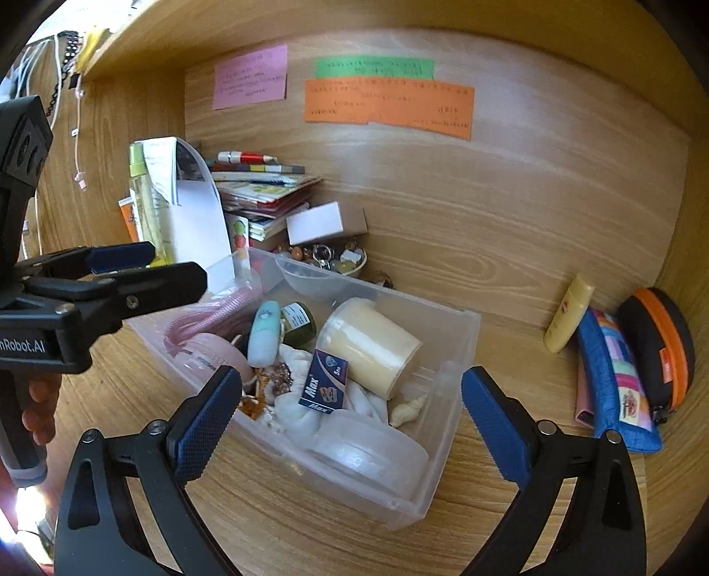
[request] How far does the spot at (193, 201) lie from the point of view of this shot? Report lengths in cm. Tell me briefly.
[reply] About 26.8 centimeters.
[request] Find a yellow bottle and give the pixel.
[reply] (567, 315)
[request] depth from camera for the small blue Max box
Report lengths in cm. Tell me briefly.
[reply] That's 16.2 centimeters.
